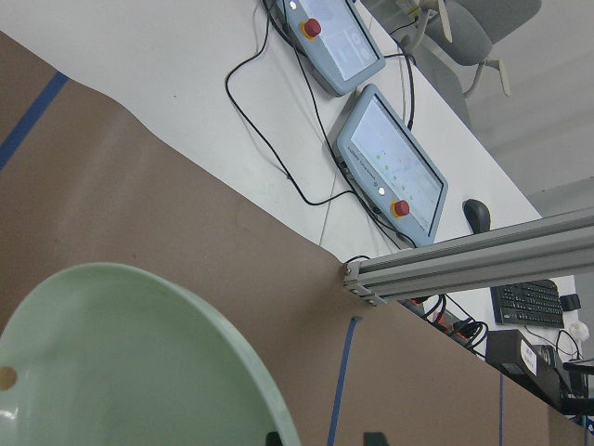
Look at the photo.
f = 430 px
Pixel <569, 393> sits 118.0 centimeters from the camera.
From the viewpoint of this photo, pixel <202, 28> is 63.4 centimeters away.
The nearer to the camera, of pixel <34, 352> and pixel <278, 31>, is pixel <34, 352>.
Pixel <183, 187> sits 42.2 centimeters from the camera.
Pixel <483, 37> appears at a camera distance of 192.6 centimeters.
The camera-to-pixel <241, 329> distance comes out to 42.9 centimeters.
